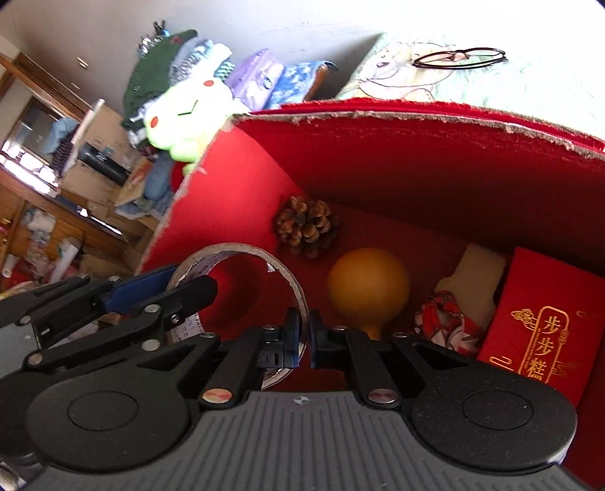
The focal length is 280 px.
Which object lies further away from the lens, the surface at 143,148 or the surface at 470,149? Return JSON.
=> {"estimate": "surface at 143,148"}
Work out which of the surface at 387,470 and the surface at 201,175 is closer to the camera. Return JSON.
=> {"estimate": "surface at 387,470"}
Find the distance between the surface at 332,349 and the camera. (in cm) Return JSON.
=> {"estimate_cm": 9.1}
How far away from the viewer does the surface at 418,349 sit, in cm? Return JSON.
=> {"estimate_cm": 7.9}
From the camera, how far is the surface at 154,306, in cm? Return JSON.
=> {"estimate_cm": 11.1}
